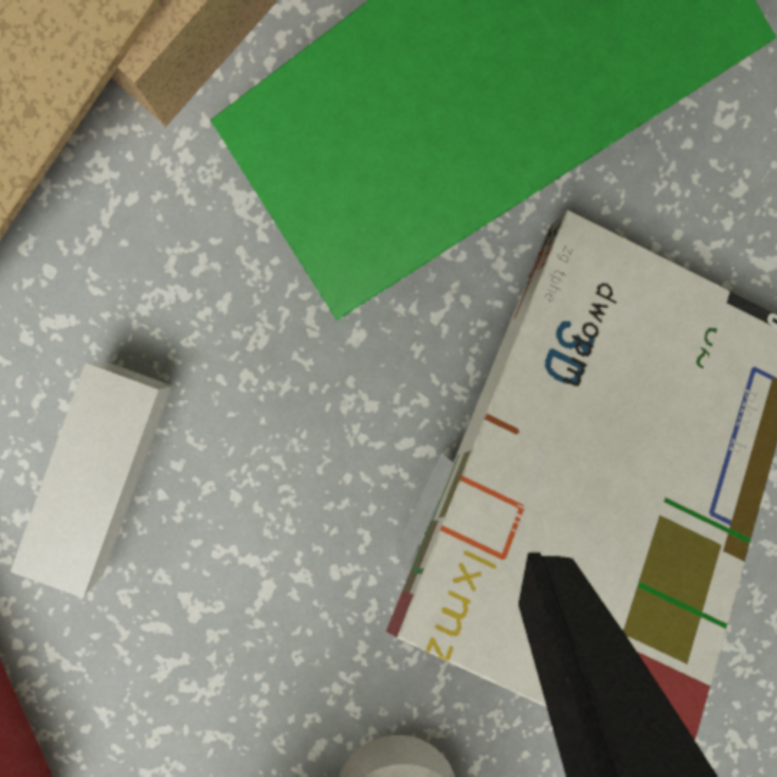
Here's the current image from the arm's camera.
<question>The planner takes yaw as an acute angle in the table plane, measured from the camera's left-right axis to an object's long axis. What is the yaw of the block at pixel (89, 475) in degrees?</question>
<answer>69°</answer>
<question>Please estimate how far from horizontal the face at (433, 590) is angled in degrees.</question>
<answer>17°</answer>
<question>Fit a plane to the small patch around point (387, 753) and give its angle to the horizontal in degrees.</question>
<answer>90°</answer>
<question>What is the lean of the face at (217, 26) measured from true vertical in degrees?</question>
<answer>0°</answer>
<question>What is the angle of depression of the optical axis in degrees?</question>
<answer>83°</answer>
